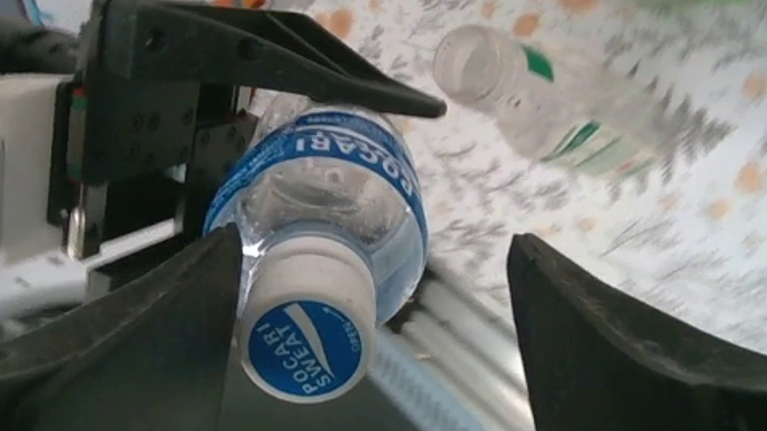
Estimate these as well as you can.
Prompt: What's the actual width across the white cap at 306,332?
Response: 28 mm

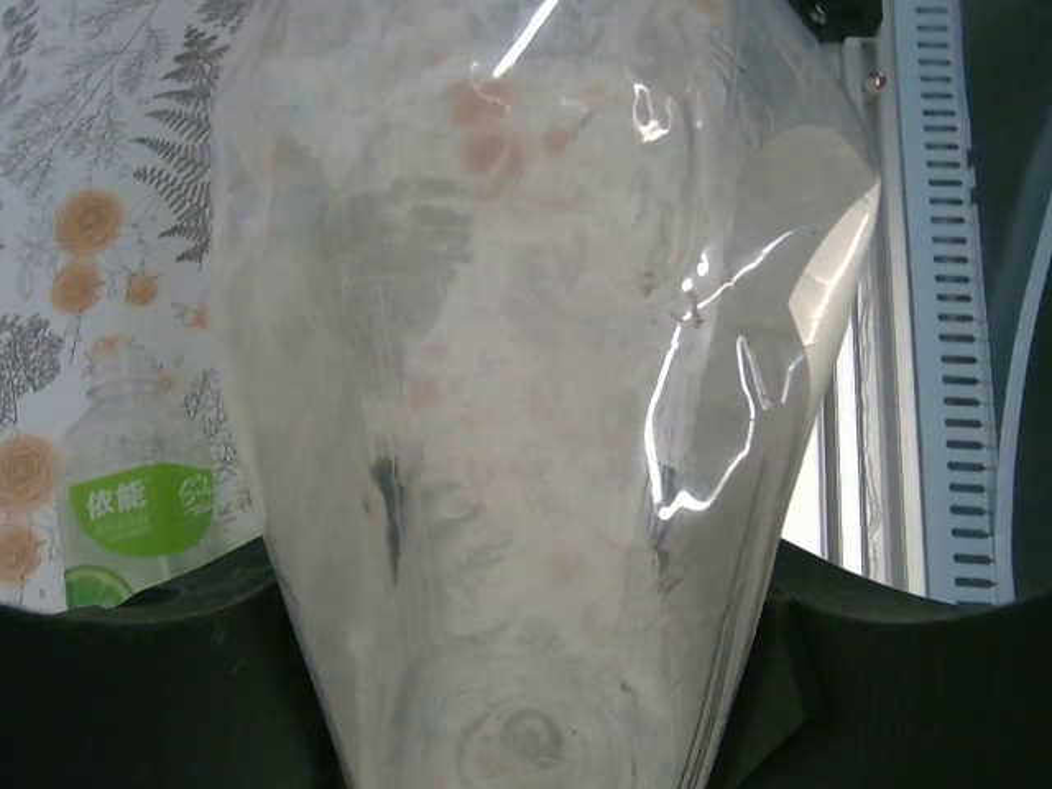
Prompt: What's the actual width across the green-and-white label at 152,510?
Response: 39 mm

